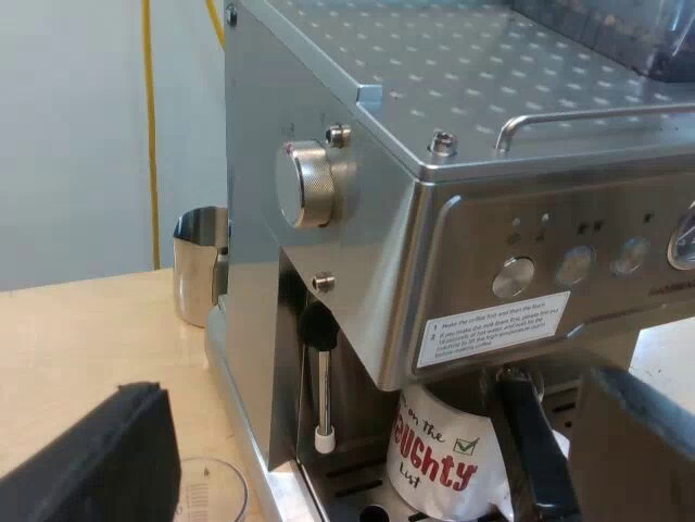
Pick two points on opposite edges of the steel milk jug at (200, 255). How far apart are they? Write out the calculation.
Actual size ≈ 11.0 cm
Endpoints: (200, 208), (200, 327)
Size in pixels = 327 − 208 = 119 px
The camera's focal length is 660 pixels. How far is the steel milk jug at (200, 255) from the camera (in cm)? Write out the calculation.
Depth = focal length × actual size ÷ size in pixels = 660 × 11.0 ÷ 119 = 61.0 cm
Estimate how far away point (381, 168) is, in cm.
23.3
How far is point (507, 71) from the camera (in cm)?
29.7
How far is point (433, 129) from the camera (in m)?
0.231
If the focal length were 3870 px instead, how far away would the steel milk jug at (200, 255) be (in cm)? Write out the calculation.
Depth = focal length × actual size ÷ size in pixels = 3870 × 11.0 ÷ 119 = 357.7 cm
